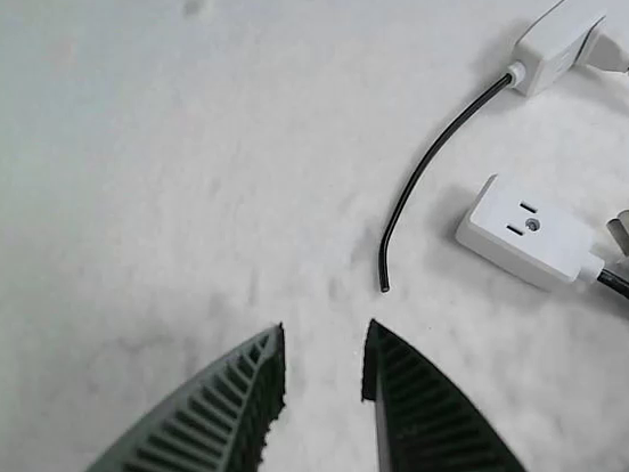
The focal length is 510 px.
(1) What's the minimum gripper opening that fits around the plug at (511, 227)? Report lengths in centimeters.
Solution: 3.2cm
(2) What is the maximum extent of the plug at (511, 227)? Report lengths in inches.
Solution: 2.2in
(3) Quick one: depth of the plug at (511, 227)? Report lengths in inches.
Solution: 8.3in
